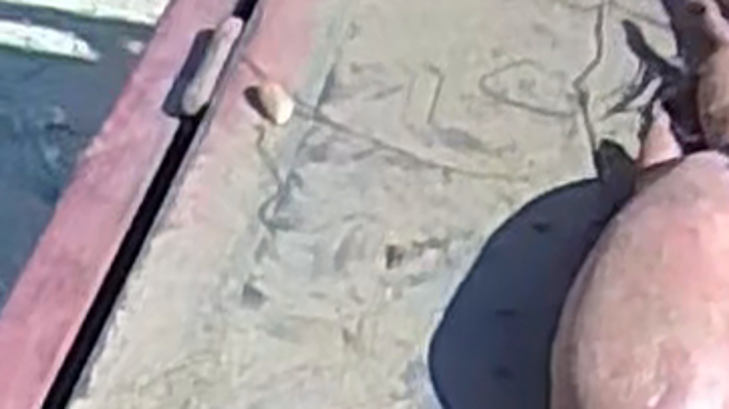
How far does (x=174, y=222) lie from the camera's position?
653 millimetres

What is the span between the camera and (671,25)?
28.65 inches

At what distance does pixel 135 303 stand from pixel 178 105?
0.135 metres

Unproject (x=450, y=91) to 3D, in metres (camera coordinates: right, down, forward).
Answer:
(0.038, -0.051, 0.701)

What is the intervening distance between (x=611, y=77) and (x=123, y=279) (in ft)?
0.778

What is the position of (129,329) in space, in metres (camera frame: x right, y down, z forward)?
(-0.091, 0.048, 0.610)

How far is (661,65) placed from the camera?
71.1cm

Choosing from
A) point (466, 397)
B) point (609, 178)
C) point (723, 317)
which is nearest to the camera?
point (723, 317)

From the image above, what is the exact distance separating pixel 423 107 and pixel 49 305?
0.600 ft

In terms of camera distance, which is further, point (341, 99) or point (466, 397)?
point (341, 99)

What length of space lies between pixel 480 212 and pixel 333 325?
8.3 centimetres

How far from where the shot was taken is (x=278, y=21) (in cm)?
73.8

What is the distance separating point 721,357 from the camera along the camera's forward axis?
50.9 centimetres

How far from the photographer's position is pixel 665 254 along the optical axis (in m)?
0.536

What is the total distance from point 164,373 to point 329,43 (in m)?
0.199

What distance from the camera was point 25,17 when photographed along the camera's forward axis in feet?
6.170

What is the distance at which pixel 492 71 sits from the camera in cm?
70.6

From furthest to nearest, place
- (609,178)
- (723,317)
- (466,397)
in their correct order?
(609,178), (466,397), (723,317)

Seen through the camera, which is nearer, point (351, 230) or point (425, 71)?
point (351, 230)

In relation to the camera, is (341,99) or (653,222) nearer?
(653,222)

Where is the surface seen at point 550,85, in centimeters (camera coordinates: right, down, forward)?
(8.4, -5.3, 70.0)

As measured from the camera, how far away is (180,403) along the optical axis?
1.901 ft

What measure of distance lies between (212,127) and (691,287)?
0.253 m
